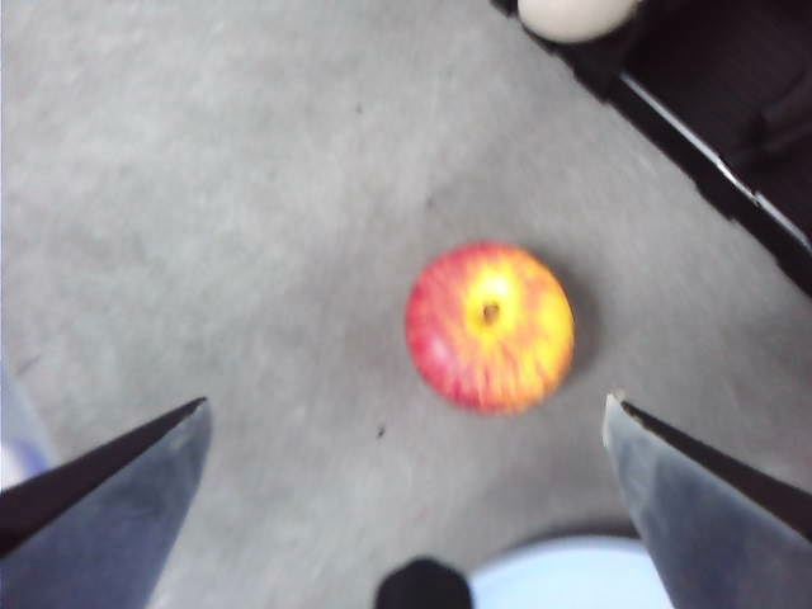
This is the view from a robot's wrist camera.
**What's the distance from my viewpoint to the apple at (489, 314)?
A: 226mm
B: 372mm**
A

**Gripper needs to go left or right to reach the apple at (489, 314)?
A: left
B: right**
B

